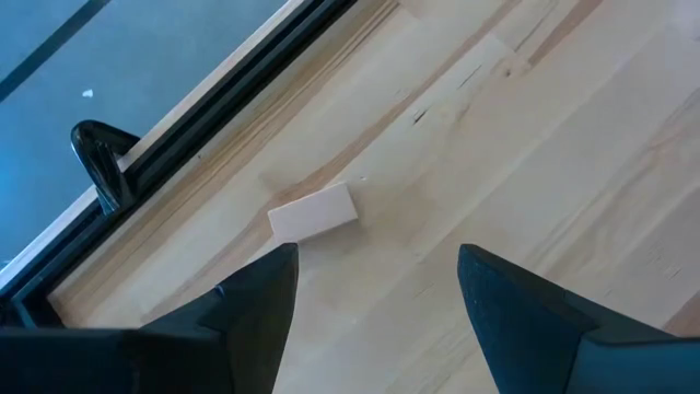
How far in front of the end effector tip, along its axis, is the tan block?

Looking down the gripper's axis, the fingertips are behind the tan block by 13.8 cm.

left or right to line up w/ the tan block?

Relative to the end effector, the tan block falls on the left.

